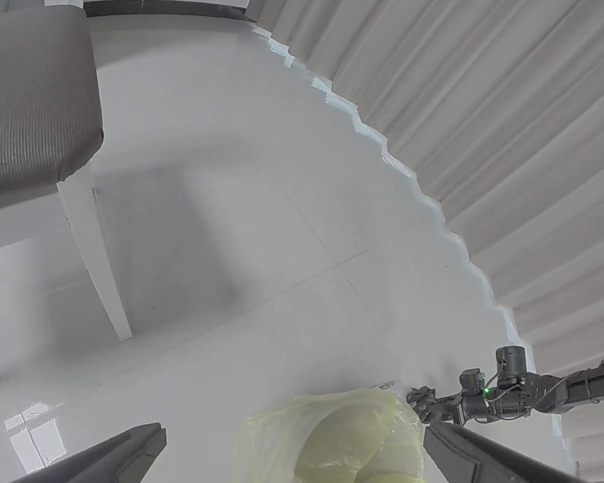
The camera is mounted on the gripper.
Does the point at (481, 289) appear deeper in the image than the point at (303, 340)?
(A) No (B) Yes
B
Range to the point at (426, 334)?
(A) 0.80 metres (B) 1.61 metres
A
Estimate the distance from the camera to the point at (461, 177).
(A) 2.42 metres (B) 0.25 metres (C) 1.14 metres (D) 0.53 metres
C
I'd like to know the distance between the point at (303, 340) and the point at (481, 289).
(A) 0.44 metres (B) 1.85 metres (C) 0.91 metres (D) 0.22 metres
C
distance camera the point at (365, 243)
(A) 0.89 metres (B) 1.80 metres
A
